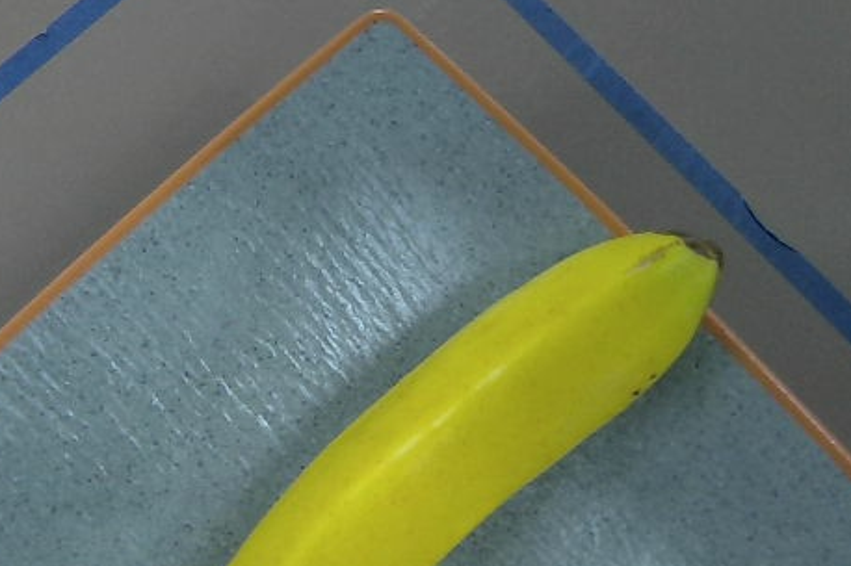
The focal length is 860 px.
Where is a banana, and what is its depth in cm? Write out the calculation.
Position in the image: (567, 349)
Edge pixels: (412, 372), (516, 490)
Size in pixels = √((516 − 412)² + (490 − 372)²) = 157 px
Actual size ≈ 3.9 cm
Depth = focal length × actual size / size in pixels = 860 × 3.9 / 157 = 21.4 cm
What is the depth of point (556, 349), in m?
0.207
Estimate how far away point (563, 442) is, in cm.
21.4
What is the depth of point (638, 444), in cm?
22.9
